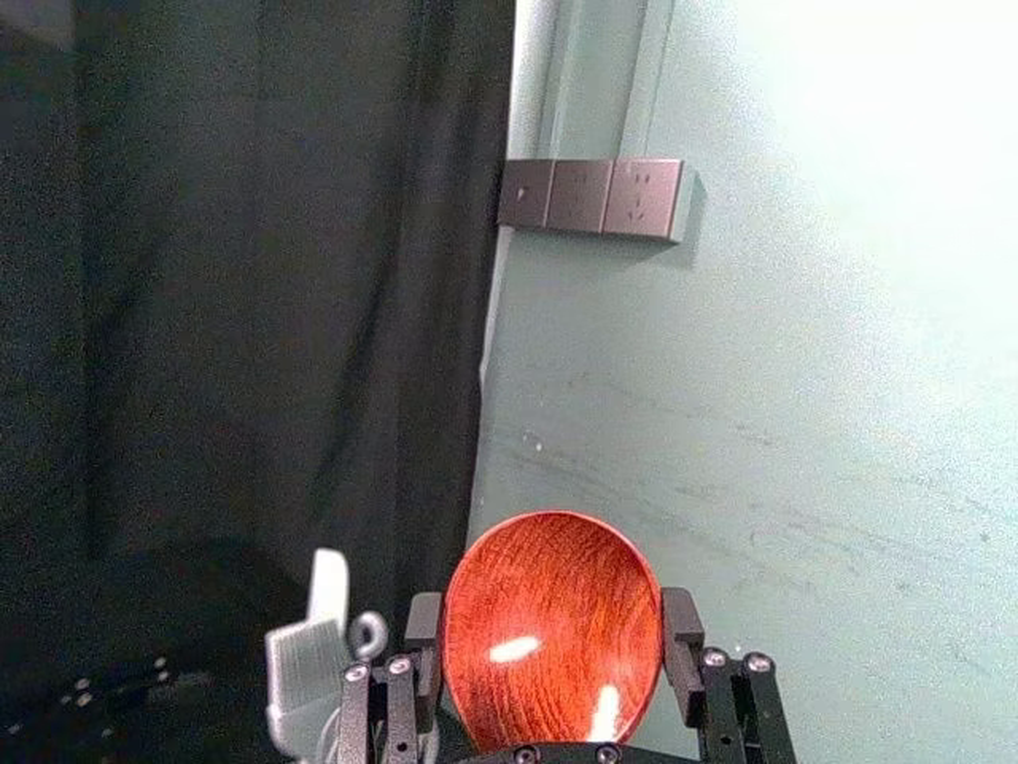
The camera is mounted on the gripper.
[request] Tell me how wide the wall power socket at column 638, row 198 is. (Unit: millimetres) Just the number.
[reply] 85
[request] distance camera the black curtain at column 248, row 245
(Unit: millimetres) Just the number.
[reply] 746
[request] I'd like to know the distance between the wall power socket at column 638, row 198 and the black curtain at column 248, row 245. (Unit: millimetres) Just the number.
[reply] 464
